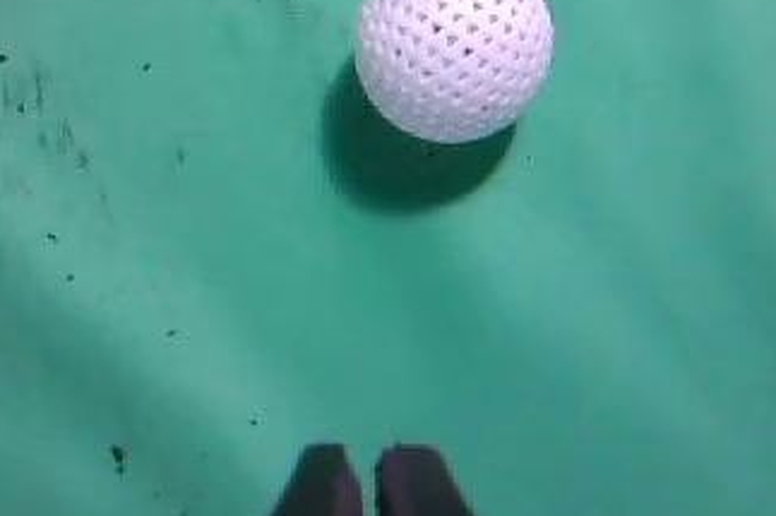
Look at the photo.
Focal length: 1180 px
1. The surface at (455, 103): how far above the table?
Its height is 0.031 m.
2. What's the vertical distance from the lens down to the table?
The camera is at 0.258 m.
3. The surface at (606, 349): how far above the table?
It's 0.000 m up.
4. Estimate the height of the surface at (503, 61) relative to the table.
Its height is 0.033 m.
